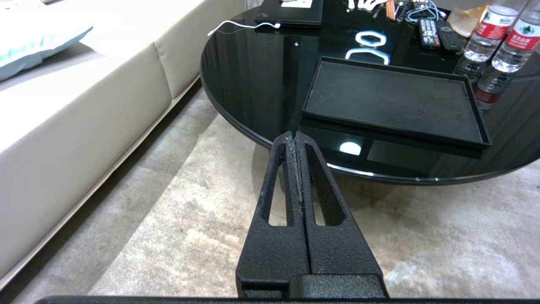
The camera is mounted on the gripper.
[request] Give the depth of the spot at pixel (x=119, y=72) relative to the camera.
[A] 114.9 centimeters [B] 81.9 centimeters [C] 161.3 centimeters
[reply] [B]
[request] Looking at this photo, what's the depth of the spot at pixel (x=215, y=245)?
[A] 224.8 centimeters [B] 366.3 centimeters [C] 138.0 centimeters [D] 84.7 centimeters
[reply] [D]
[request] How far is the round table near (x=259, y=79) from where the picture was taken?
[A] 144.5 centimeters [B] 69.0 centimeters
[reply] [B]
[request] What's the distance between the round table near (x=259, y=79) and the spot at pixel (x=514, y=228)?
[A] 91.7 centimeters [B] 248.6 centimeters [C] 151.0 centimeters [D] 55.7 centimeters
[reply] [A]
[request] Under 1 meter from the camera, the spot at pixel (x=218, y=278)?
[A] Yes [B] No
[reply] [A]
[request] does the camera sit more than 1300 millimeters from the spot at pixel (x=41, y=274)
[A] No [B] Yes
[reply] [A]
